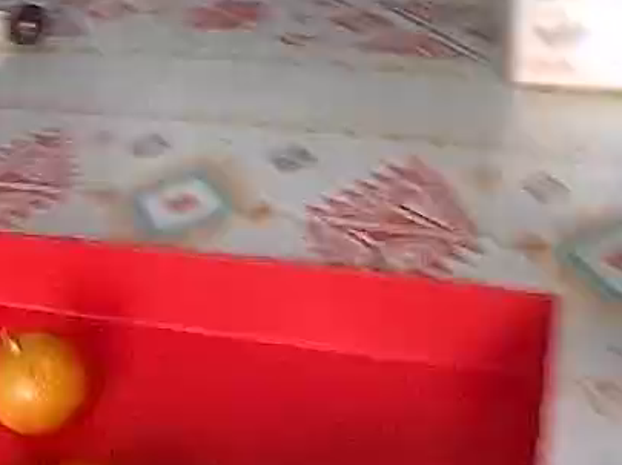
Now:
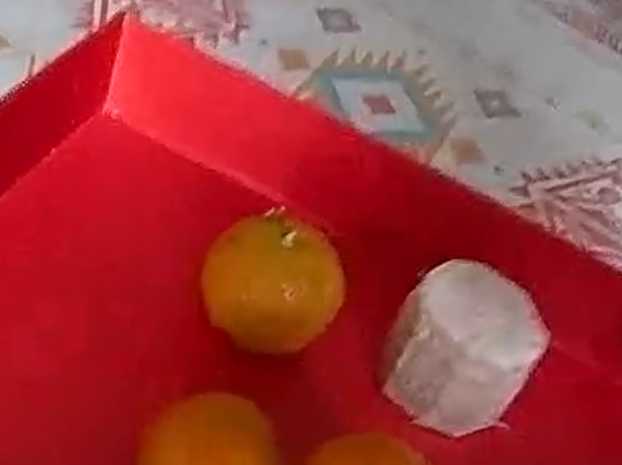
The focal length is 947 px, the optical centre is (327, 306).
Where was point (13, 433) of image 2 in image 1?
out of view
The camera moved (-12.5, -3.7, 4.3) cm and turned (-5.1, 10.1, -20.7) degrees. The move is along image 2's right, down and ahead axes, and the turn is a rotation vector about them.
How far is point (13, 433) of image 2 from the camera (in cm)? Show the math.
Same point in image 1: out of view, so can't triangulate
Depth ≈ 19.5 cm
